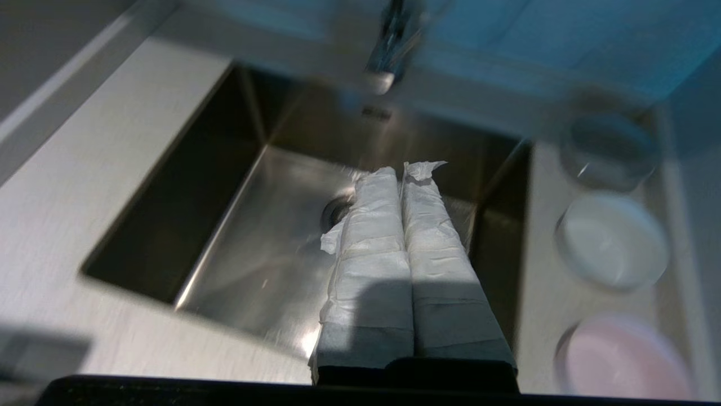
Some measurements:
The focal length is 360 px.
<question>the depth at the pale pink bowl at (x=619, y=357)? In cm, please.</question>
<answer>39.2 centimetres from the camera.</answer>
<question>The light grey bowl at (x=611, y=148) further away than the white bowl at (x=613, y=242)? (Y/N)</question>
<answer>Y.</answer>
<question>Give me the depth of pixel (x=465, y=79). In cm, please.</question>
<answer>About 61.1 centimetres.</answer>
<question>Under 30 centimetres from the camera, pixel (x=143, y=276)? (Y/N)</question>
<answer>N.</answer>
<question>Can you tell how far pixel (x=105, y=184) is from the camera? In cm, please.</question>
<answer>45.8 centimetres, roughly.</answer>
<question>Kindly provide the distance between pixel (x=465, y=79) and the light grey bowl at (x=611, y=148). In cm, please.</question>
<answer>Best guess: 24.7 centimetres.</answer>
